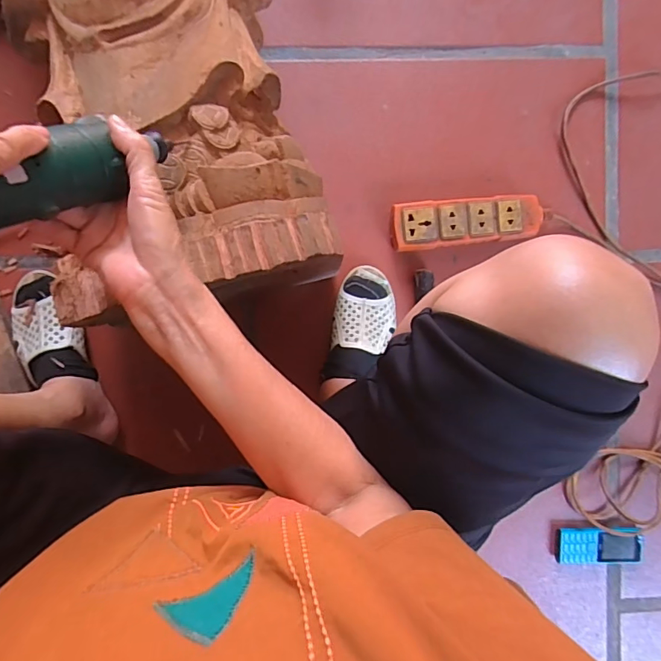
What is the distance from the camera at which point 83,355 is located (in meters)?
0.605

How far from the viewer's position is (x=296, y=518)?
30.1 centimetres

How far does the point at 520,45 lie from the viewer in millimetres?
653

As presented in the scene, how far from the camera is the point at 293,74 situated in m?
0.627

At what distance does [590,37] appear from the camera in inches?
25.79

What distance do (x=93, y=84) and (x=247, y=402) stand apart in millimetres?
346

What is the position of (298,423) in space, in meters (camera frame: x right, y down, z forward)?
(-0.024, 0.068, 0.342)

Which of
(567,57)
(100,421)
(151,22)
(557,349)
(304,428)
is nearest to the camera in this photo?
(557,349)

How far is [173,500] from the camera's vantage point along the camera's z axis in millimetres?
377

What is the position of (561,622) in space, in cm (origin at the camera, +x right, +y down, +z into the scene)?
(33.8, 42.6, 68.0)

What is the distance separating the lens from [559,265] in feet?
0.825

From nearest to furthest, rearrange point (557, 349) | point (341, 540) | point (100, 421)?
1. point (557, 349)
2. point (341, 540)
3. point (100, 421)

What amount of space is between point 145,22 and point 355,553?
1.596 ft

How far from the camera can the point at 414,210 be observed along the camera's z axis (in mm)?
614

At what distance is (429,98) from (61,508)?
0.642m

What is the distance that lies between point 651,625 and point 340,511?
67.7 cm

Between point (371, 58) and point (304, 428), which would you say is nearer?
point (304, 428)

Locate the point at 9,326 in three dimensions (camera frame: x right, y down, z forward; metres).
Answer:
(-0.421, -0.005, 0.612)

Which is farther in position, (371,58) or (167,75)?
(371,58)

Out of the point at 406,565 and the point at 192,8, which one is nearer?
the point at 406,565

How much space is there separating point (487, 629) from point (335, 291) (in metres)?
0.472

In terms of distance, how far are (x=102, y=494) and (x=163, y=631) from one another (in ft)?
0.578

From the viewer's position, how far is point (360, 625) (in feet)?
0.692
